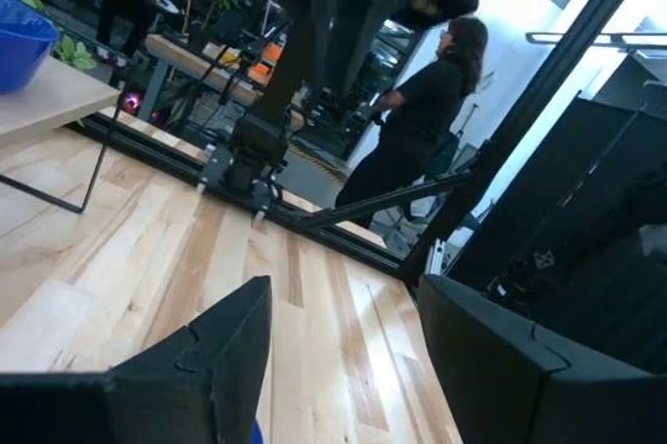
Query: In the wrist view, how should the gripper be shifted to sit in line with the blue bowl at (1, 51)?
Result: Shift it 20.7 centimetres to the left and 7.4 centimetres up.
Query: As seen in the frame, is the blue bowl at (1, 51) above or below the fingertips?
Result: In the frame, the blue bowl at (1, 51) is above the fingertips.
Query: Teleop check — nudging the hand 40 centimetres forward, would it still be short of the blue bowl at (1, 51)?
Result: No.
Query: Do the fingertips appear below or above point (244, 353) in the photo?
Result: The fingertips appear above point (244, 353) in the photo.
